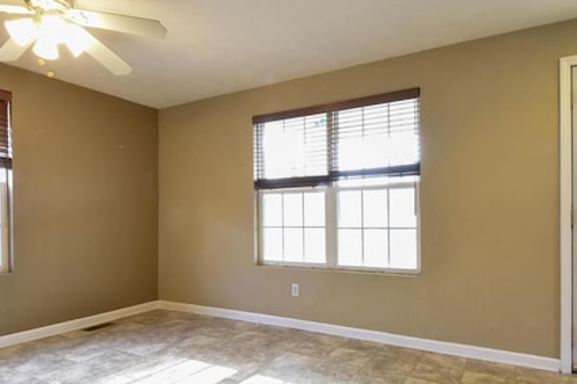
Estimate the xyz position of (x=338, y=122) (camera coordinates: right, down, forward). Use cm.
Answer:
(49, -66, 383)

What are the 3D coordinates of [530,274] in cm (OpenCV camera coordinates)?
(185, 64, 292)

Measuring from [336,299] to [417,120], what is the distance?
1822mm

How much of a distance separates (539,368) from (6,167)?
481cm

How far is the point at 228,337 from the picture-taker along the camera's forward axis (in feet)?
11.9

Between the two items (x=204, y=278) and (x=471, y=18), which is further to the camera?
(x=204, y=278)

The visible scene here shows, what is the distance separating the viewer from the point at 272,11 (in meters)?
2.80

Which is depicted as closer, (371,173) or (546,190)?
(546,190)

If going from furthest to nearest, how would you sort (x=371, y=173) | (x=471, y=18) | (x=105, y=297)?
(x=105, y=297) > (x=371, y=173) > (x=471, y=18)

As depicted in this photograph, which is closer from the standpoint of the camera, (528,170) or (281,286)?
(528,170)

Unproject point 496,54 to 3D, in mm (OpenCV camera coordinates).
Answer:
(1638, -1064, 3165)

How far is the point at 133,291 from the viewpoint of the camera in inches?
181

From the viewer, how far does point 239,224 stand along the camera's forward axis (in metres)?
4.35

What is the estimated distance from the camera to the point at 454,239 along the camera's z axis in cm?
321

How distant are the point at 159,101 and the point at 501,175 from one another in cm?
377

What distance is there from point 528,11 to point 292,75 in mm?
2019

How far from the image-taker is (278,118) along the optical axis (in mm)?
4174

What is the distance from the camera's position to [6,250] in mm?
3528

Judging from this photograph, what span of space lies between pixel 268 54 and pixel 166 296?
318cm

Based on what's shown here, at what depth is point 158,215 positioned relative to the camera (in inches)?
196

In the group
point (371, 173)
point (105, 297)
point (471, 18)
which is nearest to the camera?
point (471, 18)

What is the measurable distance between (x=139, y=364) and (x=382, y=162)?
2702 millimetres

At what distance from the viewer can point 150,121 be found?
4974mm
